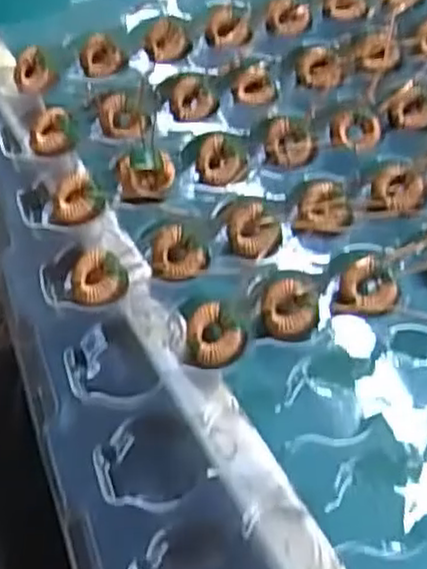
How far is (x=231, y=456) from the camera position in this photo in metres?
0.247

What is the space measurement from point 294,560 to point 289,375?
6.2 cm

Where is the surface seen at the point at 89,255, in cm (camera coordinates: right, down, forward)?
(-4.8, -1.1, 26.5)

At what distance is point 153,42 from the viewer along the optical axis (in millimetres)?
319

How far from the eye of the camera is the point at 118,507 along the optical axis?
0.729 feet

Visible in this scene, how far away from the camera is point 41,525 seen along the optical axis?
18.82 inches

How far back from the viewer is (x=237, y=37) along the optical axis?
12.80 inches

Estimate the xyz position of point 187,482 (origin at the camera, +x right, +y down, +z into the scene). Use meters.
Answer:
(-0.009, 0.065, 0.230)

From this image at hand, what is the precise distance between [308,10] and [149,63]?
8.4 cm

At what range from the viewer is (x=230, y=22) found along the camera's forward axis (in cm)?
32.6

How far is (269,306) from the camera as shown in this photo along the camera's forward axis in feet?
0.862

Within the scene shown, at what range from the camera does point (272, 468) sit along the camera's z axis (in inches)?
9.72

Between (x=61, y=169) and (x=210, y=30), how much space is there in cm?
10.5

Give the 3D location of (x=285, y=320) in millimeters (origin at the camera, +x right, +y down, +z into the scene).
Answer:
(26, 13, 259)

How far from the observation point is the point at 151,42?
0.319m

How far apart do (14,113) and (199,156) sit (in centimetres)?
8.7
